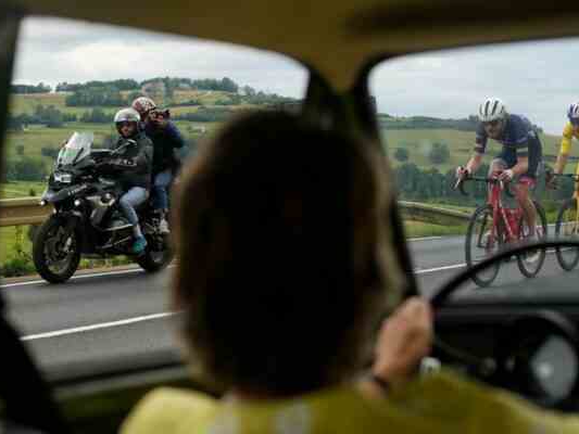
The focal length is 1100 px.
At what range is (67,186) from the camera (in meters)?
10.9

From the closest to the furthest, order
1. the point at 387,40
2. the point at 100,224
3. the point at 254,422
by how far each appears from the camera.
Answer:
1. the point at 254,422
2. the point at 387,40
3. the point at 100,224

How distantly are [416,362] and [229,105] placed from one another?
1.62 meters

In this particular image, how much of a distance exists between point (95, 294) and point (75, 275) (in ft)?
2.89

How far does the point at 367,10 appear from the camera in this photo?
7.86 feet

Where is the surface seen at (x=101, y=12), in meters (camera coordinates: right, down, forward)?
(-0.36, -0.39, 2.15)

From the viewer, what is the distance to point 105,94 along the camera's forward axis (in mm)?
3983

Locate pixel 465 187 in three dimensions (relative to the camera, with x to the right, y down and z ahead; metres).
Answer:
(0.79, -0.13, 4.91)

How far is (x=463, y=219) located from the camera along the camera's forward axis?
22.7 ft

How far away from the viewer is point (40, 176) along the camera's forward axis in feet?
13.7

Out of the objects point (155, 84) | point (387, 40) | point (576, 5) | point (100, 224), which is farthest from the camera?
point (100, 224)

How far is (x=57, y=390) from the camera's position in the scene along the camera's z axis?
2.30 m

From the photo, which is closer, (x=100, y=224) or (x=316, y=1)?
(x=316, y=1)

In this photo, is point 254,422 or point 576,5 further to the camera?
point 576,5

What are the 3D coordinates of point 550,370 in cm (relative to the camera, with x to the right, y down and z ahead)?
(51, 30, 214)

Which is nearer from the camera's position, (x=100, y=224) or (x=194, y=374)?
(x=194, y=374)

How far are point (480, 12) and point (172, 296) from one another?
132 cm

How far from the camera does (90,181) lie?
1113 centimetres

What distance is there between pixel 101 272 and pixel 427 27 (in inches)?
402

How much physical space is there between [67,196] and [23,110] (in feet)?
28.9

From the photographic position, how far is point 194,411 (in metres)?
1.42

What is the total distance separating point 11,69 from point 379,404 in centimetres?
114

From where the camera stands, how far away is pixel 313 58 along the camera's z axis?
268cm
